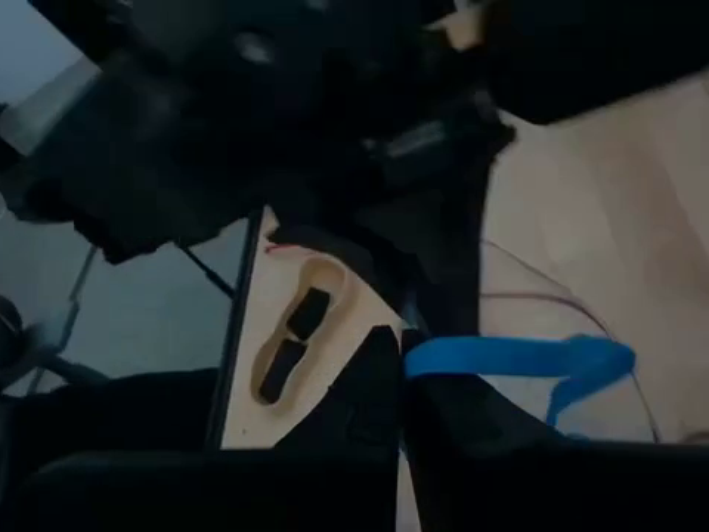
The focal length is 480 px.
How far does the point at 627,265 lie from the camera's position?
30.8 centimetres

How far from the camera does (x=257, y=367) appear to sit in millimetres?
410

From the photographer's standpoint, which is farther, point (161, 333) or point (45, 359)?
point (161, 333)

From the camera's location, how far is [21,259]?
2.873m

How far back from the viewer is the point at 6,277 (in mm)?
2855

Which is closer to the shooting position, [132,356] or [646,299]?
[646,299]

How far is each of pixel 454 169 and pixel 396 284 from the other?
0.148 feet

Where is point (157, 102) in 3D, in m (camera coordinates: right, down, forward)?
(-0.035, -0.029, 0.085)

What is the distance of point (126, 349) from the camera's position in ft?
5.862

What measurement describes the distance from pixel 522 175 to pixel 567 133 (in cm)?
4.9

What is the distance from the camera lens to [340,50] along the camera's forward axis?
11.5cm

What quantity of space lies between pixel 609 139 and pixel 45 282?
281.8 centimetres

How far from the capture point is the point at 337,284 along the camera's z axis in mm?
420

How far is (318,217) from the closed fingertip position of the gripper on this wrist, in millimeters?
55

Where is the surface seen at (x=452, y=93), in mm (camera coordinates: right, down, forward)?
(26, -45, 127)

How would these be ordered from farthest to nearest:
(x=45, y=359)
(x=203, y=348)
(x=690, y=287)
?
(x=203, y=348) → (x=45, y=359) → (x=690, y=287)

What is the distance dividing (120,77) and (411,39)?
7.7cm

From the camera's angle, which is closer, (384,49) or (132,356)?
(384,49)

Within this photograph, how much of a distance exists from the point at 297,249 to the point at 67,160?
1.280ft

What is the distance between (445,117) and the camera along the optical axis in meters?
0.129

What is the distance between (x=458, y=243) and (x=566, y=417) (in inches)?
7.17

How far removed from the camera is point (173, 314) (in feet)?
5.736

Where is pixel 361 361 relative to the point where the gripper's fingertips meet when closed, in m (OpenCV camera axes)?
(-0.008, -0.002, -0.024)

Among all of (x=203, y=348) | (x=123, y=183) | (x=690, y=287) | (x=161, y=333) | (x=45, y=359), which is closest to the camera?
(x=123, y=183)

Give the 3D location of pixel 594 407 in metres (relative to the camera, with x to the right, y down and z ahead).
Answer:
(0.137, 0.081, 0.275)

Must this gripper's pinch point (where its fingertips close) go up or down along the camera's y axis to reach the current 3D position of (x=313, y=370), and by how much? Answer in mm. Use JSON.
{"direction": "down", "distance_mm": 67}

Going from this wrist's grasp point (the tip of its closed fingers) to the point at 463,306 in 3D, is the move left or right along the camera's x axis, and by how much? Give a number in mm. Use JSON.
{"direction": "right", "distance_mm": 27}
